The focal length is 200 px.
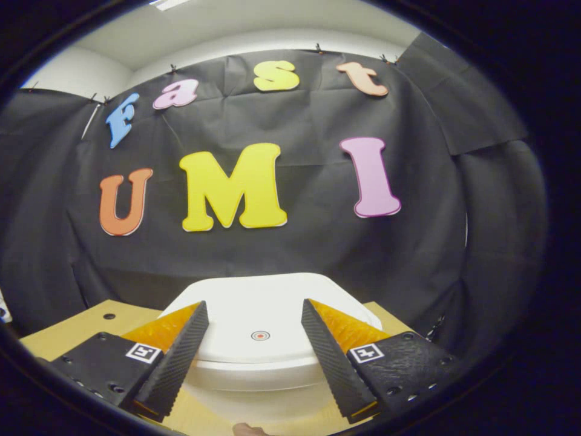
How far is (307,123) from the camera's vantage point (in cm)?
61.0

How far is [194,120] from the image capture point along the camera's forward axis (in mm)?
591

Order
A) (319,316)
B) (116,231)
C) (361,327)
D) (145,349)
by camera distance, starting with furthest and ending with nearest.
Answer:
1. (116,231)
2. (319,316)
3. (361,327)
4. (145,349)

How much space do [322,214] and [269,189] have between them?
0.613 ft

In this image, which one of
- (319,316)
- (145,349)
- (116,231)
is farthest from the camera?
(116,231)

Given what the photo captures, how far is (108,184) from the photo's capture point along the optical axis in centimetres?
53.5

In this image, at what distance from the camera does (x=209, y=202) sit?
58.3cm

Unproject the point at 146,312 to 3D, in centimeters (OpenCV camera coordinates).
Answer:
(-52.7, 41.2, 49.2)

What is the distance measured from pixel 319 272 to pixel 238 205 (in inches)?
13.93

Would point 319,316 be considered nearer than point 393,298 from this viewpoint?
Yes

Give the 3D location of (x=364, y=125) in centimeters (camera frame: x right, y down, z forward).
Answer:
(28.2, -37.9, 59.4)

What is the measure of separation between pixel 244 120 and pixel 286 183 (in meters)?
0.316

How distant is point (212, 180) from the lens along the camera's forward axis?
58.4cm

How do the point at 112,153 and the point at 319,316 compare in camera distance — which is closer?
the point at 319,316

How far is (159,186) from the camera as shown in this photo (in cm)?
57.2

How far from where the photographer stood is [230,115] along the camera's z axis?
604mm

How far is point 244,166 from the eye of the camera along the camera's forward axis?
1.941 feet

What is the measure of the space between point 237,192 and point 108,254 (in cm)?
63.7

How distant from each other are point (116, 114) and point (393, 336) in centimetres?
128.2

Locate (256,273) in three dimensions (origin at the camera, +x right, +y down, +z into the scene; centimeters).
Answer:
(-10.5, 20.1, 58.8)

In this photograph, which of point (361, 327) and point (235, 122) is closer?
point (361, 327)

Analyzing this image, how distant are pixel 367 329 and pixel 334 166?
569mm

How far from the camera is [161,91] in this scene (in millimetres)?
587
